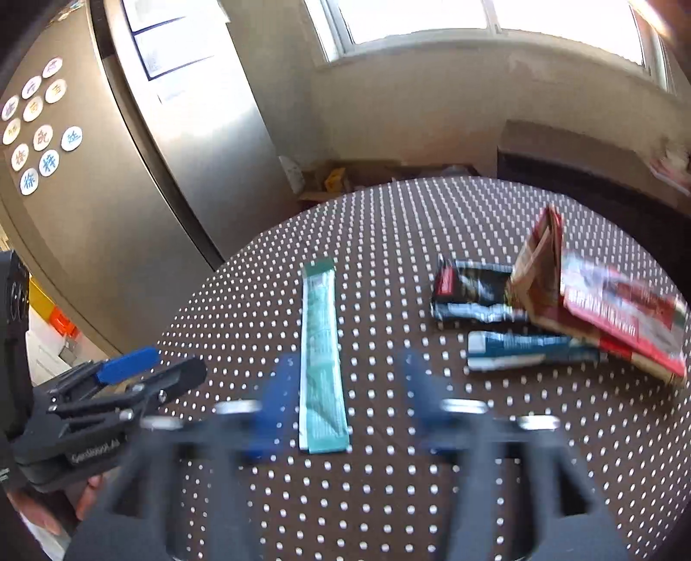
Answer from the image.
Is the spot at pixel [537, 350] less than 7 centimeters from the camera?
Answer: no
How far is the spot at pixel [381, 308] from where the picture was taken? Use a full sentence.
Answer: The camera depth at the spot at pixel [381, 308] is 19.5 centimeters.
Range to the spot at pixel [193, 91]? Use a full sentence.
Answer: The depth of the spot at pixel [193, 91] is 59.9 centimeters.
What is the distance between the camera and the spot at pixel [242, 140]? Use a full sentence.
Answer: The photo places the spot at pixel [242, 140] at a depth of 84.3 centimeters.
